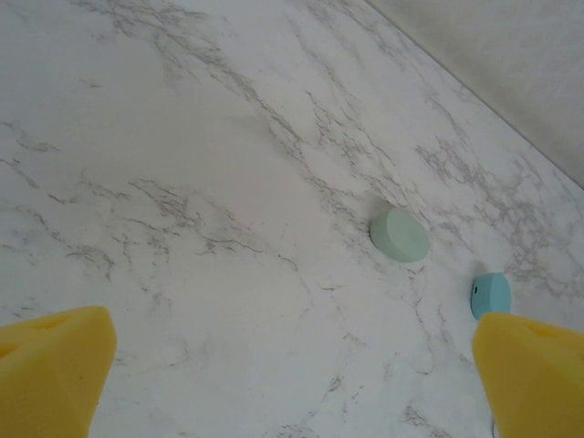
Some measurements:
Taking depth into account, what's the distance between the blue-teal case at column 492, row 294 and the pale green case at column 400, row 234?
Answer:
5.9 inches
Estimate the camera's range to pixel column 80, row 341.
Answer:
3.2 inches
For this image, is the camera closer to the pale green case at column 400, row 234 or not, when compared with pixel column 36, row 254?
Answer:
no
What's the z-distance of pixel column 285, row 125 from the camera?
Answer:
12.1 inches
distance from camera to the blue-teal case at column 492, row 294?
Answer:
14.9 inches
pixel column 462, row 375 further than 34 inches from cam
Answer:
no
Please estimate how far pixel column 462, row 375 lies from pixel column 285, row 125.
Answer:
11.8 inches
